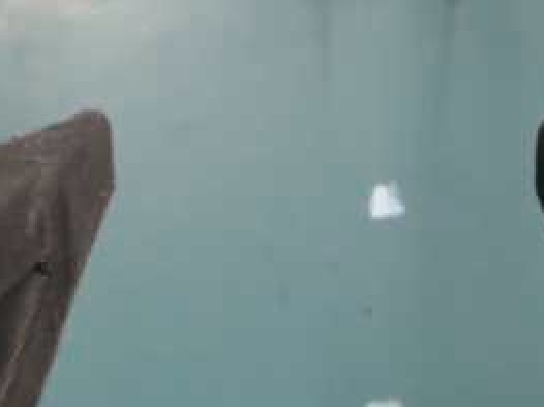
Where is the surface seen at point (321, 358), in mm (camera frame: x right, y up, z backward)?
(14, -42, -365)

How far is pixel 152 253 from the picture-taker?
0.38 meters

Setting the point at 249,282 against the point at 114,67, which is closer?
the point at 249,282

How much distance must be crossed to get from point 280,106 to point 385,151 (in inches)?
1.41

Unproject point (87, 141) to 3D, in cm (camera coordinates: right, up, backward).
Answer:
(-2.2, 0.8, -16.0)

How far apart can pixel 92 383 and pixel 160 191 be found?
0.204ft

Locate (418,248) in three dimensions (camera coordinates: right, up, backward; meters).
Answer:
(0.042, -0.013, -0.382)

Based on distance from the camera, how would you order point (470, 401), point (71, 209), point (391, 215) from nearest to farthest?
point (71, 209) < point (470, 401) < point (391, 215)

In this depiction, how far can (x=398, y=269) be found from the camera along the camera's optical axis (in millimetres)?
379

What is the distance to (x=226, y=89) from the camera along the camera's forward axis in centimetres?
41.0

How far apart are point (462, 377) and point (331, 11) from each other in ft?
0.43

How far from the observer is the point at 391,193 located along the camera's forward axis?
392mm

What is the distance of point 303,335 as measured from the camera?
1.208ft

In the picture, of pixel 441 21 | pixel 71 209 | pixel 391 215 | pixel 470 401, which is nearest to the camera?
pixel 71 209

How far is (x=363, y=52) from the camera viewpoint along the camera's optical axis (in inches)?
16.46

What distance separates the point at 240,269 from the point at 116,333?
0.129 ft

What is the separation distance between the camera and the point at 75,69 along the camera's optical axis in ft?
1.36

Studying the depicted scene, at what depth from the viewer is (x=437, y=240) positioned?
384mm

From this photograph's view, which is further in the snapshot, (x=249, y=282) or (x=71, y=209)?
(x=249, y=282)

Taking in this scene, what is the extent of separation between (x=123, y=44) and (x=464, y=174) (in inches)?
4.56

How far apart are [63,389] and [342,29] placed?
0.480 ft

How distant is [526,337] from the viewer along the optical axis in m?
0.37

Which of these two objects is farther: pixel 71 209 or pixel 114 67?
pixel 114 67
